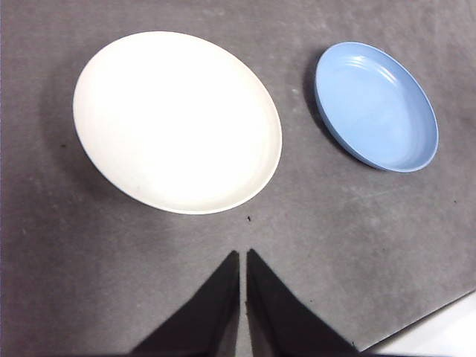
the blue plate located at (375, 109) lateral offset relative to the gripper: 19 cm to the right
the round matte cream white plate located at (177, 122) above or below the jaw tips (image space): above
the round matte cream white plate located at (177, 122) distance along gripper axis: 24 cm
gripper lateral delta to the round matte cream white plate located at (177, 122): 7 cm to the left
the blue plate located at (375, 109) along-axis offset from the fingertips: 38 cm
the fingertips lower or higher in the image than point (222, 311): higher
